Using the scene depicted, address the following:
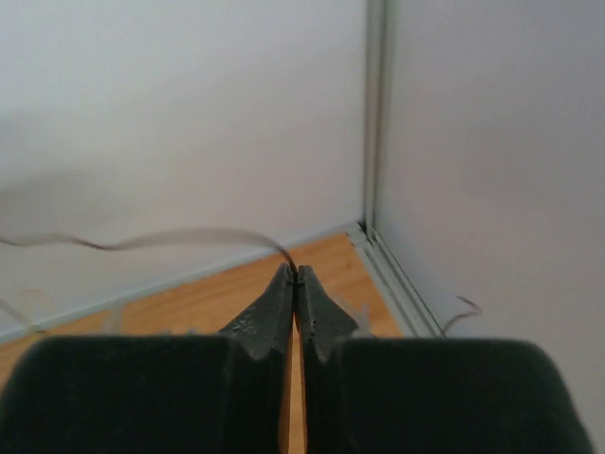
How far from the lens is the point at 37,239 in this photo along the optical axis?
1.928 feet

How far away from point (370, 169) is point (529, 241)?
0.342 m

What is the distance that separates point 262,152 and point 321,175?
0.421 feet

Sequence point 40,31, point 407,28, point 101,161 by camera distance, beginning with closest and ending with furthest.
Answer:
point 40,31, point 407,28, point 101,161

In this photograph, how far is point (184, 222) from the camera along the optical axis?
662 millimetres

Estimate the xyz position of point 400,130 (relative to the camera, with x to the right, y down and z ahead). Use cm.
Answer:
(15.5, -15.3, 58.7)

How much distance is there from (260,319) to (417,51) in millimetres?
492

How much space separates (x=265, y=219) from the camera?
72.1 centimetres

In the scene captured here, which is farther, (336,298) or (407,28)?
(336,298)

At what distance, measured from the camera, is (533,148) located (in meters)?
0.357

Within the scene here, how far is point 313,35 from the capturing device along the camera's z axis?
51.2cm

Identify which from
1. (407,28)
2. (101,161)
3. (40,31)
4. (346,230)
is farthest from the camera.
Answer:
(346,230)

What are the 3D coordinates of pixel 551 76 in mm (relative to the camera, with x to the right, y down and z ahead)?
(213, -129, 316)

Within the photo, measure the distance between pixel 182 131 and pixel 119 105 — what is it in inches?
3.52

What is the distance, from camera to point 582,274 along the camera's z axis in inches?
13.65

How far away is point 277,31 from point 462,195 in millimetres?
328

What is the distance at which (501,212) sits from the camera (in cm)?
42.6

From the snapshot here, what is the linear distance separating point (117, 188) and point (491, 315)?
0.579m

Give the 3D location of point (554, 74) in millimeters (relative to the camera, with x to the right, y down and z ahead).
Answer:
(214, -129, 312)

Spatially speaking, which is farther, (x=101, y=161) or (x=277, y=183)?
(x=277, y=183)

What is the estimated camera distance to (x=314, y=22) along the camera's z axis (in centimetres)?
50.0

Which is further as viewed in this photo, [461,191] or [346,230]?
[346,230]

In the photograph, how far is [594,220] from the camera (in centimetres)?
32.3
